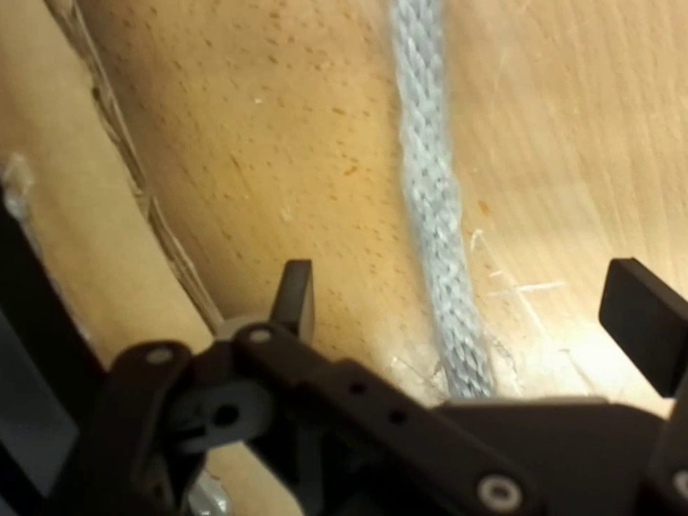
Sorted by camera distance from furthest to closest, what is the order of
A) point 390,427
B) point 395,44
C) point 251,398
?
point 395,44
point 251,398
point 390,427

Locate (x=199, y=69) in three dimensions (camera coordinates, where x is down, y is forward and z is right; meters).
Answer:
(-0.069, 0.193, -0.052)

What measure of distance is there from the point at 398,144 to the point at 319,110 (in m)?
0.031

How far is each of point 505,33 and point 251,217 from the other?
0.114 m

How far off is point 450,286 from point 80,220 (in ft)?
0.418

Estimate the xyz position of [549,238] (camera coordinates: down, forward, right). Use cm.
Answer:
(-0.7, 19.2, 7.7)

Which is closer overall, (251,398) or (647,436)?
(647,436)

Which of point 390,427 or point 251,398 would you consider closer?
point 390,427

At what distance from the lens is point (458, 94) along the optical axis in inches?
7.20

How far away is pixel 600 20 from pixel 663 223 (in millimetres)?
75

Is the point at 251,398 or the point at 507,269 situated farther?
the point at 507,269

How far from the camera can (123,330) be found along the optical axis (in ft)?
0.504

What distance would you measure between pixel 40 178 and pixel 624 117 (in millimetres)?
183

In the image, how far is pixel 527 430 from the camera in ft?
0.286

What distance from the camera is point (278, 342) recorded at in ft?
0.363

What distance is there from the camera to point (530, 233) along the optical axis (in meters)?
0.192

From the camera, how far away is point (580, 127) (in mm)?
180

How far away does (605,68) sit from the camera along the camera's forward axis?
0.568ft

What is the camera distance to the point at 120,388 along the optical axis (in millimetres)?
98

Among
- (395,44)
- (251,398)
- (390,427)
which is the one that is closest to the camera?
(390,427)

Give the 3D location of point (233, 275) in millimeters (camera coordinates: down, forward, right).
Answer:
(7, 213, -44)

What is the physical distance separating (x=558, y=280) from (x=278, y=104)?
0.124 m

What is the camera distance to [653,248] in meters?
0.187
